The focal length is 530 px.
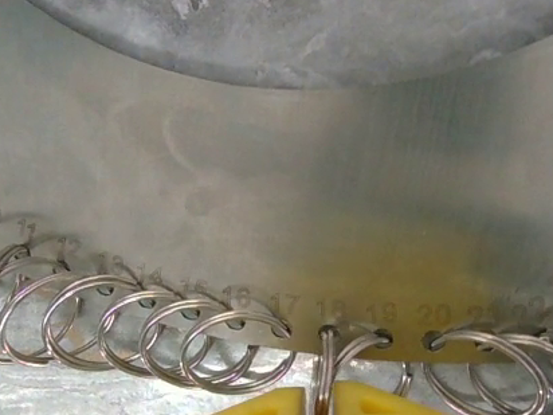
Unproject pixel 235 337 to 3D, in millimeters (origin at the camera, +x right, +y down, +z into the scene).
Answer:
(-8, 27, 110)

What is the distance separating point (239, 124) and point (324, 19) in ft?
0.08

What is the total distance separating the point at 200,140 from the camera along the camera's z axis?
4.04 inches

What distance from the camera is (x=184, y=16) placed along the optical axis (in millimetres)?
98

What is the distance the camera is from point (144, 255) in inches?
4.39

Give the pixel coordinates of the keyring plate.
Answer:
[286,157]

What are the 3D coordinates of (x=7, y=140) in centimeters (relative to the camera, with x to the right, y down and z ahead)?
(-5.5, -1.4, 11.2)

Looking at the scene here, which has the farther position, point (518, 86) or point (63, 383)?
point (63, 383)

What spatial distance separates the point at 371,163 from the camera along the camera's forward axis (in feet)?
0.31

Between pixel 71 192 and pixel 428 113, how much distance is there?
0.07 metres

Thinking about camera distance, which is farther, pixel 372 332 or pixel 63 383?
pixel 63 383

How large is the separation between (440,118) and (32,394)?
11.2 centimetres

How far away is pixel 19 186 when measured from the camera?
114 mm

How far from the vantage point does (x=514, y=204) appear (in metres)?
0.09

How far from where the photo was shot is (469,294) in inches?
3.81

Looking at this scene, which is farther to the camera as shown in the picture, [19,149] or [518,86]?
[19,149]

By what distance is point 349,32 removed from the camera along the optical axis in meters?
0.09
